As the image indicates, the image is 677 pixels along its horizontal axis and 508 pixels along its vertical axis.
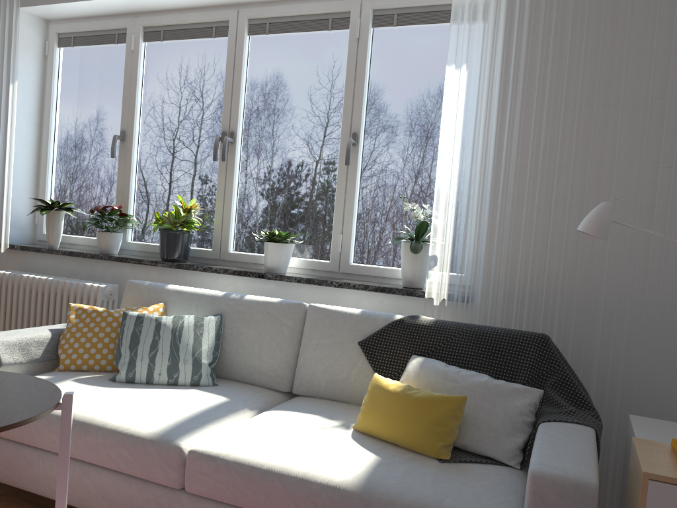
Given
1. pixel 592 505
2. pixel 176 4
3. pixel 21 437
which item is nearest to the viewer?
pixel 592 505

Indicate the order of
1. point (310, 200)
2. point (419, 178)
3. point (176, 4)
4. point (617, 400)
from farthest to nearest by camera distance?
point (176, 4), point (310, 200), point (419, 178), point (617, 400)

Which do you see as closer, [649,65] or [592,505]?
[592,505]

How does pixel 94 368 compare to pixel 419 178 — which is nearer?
pixel 94 368

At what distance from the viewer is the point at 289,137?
3.30m

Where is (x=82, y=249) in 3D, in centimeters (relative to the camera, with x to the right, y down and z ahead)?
(-168, -10, 386)

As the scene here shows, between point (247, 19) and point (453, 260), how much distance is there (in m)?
1.89

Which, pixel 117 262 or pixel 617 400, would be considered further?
pixel 117 262

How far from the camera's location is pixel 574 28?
2443mm

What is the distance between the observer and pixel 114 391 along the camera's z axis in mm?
2327

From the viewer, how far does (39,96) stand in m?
3.96

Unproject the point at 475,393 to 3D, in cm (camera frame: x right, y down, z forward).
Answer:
(48, 45, 205)

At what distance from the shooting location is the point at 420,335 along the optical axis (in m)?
2.39

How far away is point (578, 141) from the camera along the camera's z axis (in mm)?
2442

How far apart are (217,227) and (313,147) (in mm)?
745

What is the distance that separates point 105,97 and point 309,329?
7.55 feet

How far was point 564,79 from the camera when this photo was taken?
244 centimetres

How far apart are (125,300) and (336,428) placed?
57.3 inches

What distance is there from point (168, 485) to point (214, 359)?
0.73m

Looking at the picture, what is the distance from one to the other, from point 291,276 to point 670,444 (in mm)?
1836

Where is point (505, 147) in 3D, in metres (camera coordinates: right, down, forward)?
(0.72, -0.51, 2.54)

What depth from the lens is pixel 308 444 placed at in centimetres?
194

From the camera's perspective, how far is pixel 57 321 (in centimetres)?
334
